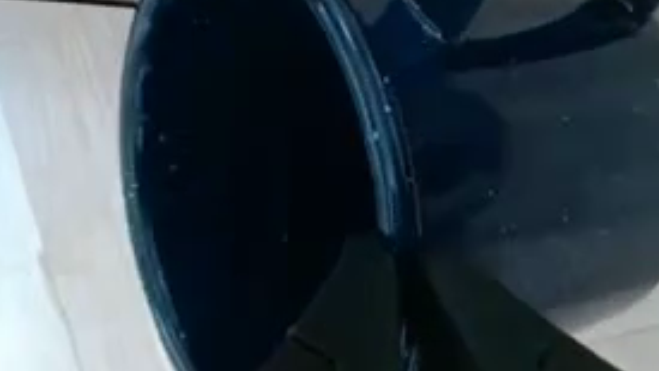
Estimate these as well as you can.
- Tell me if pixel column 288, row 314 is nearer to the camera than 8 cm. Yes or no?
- No
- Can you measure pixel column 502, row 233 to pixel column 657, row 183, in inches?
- 2.1 in
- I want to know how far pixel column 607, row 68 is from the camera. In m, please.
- 0.147 m
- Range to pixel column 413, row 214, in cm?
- 10.5 cm
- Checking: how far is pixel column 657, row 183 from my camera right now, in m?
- 0.157 m
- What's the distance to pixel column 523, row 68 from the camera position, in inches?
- 5.1 in
